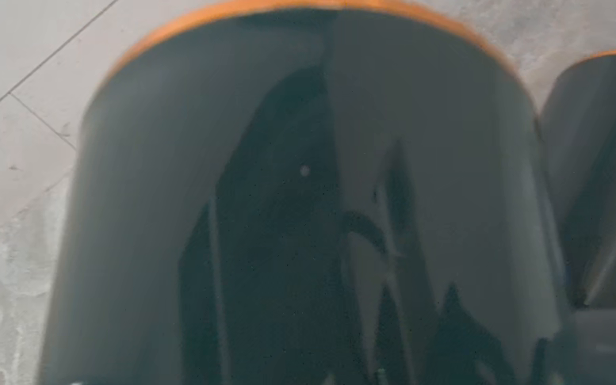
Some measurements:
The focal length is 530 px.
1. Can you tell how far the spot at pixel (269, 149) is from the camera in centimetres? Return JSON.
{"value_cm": 6.6}
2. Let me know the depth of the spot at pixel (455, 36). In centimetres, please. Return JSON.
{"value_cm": 8.2}
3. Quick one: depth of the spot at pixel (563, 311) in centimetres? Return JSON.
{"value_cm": 7.2}
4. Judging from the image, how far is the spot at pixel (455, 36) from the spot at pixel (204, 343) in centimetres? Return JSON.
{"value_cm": 5.5}
